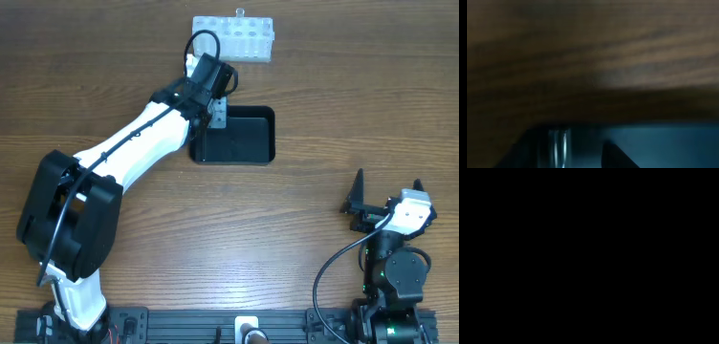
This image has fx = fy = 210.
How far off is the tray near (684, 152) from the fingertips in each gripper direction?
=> 91 millimetres to the right; 49 millimetres down; 47 millimetres forward
